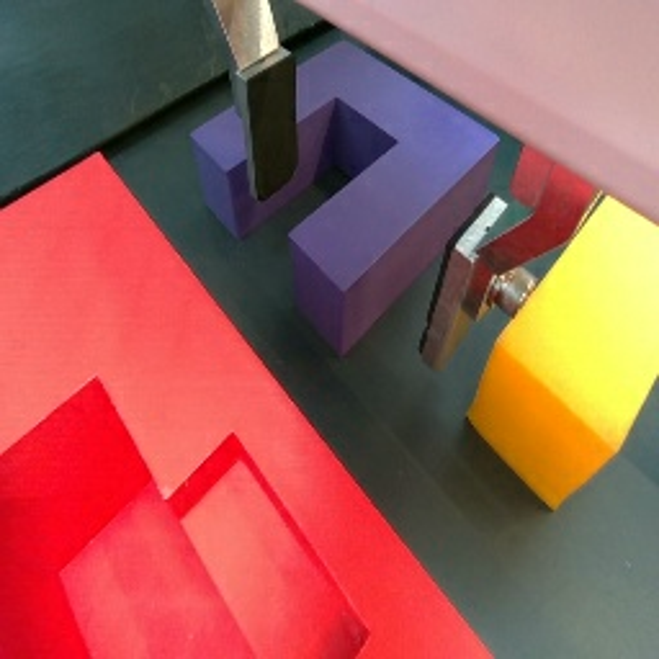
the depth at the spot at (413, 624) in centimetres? The spot at (413, 624) sits about 7.1 cm away.
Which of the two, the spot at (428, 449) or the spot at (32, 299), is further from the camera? the spot at (428, 449)
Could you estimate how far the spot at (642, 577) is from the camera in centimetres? Around 12.4 cm.
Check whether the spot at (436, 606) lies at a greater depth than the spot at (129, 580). no
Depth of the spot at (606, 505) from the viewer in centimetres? I'd estimate 13.4 cm.
